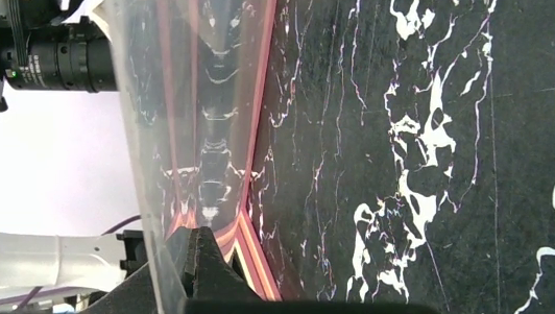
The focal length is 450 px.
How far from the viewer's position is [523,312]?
0.171m

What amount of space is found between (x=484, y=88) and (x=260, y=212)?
0.980 ft

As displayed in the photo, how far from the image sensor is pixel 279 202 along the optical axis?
0.395 m

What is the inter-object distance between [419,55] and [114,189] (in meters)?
0.777

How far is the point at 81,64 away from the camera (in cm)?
35.2

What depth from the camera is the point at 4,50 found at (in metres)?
0.343

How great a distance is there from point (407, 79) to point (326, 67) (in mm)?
78

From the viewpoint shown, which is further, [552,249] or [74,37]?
[74,37]

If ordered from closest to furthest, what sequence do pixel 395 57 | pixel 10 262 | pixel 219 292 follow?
1. pixel 219 292
2. pixel 395 57
3. pixel 10 262

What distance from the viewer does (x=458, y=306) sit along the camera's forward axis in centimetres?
20.1

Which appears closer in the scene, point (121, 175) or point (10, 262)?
point (10, 262)

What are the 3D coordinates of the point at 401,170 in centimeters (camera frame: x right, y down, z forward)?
(5.8, 0.7, 22.9)

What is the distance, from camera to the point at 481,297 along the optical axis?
18.9cm

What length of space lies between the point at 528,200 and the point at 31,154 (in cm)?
81.7

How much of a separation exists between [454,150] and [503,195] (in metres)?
0.028

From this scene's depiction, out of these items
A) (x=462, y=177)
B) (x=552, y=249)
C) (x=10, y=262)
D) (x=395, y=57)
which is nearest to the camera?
(x=552, y=249)

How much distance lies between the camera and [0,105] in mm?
348

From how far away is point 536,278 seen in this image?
165 mm

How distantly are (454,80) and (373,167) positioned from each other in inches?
2.83

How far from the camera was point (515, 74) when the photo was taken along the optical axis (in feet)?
0.540

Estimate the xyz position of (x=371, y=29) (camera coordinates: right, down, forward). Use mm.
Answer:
(45, -63, 237)

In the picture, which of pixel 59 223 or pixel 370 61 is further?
pixel 59 223

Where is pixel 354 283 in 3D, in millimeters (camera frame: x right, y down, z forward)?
(46, 79, 286)
